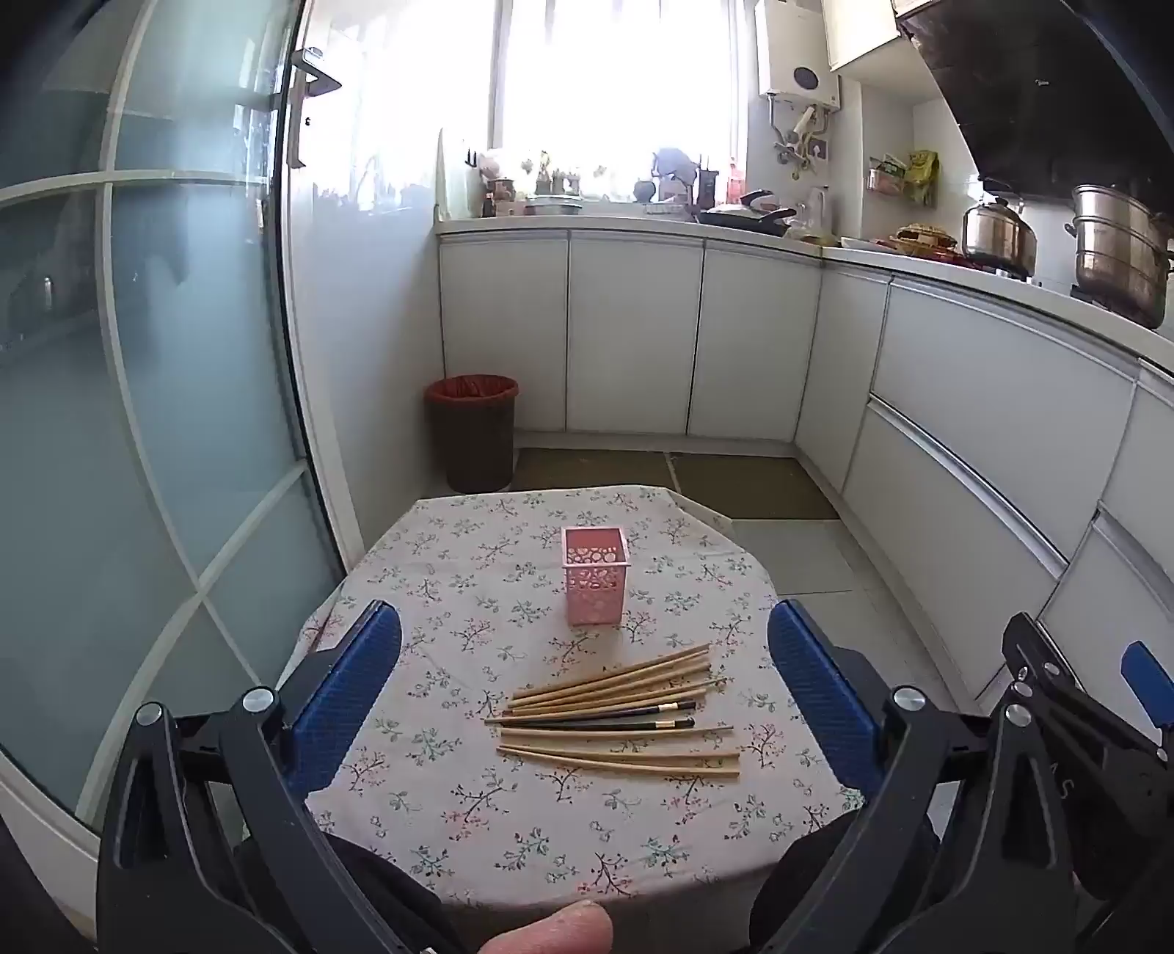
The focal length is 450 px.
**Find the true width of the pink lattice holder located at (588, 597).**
6.8 cm

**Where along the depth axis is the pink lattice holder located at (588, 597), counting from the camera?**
52.2 cm

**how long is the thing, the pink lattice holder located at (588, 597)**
12.1 cm

